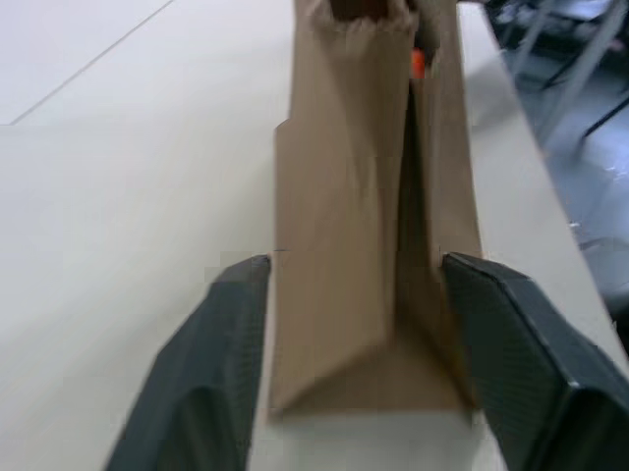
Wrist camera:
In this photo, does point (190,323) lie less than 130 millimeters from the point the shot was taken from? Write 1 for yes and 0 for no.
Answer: 1
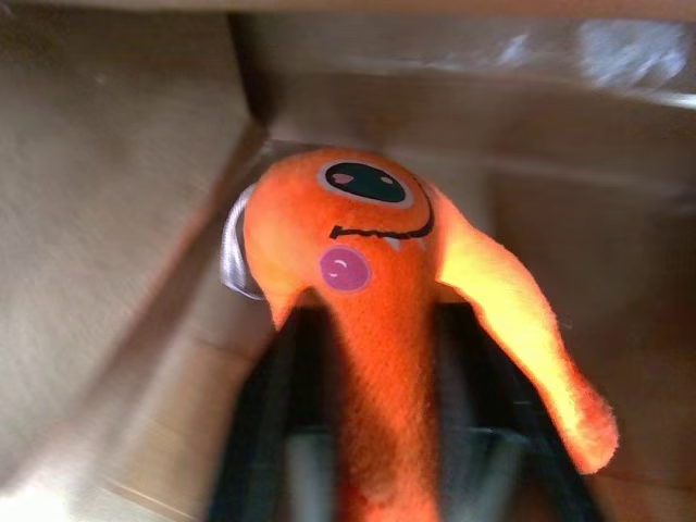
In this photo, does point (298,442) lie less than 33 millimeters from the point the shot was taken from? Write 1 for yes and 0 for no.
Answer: 0
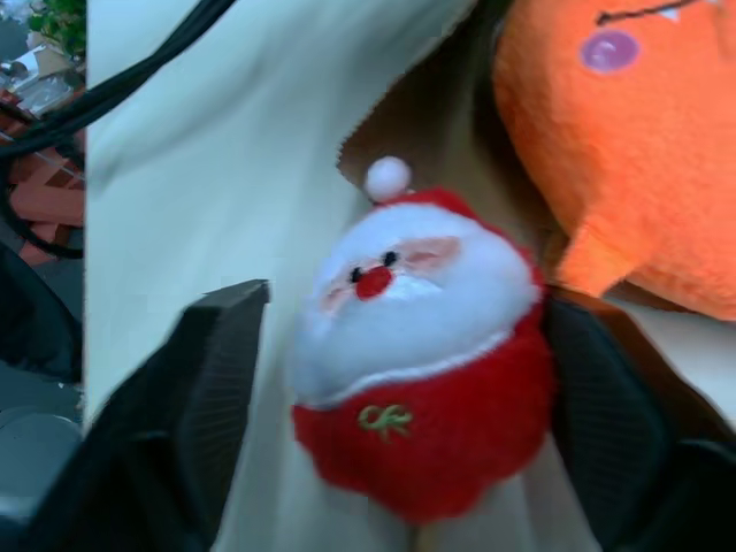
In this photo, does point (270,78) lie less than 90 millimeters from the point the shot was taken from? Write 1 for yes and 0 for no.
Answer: 0
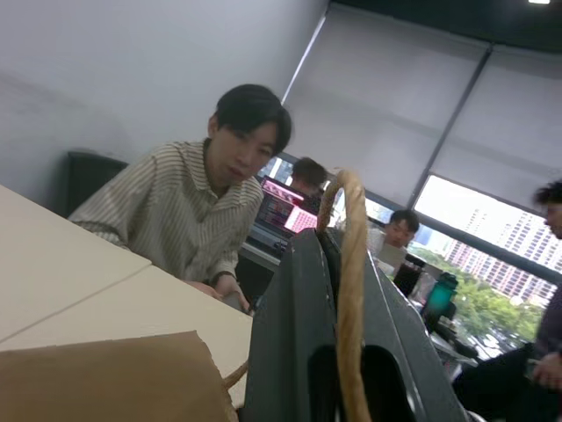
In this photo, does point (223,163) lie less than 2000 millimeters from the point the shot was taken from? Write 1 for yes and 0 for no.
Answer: 1
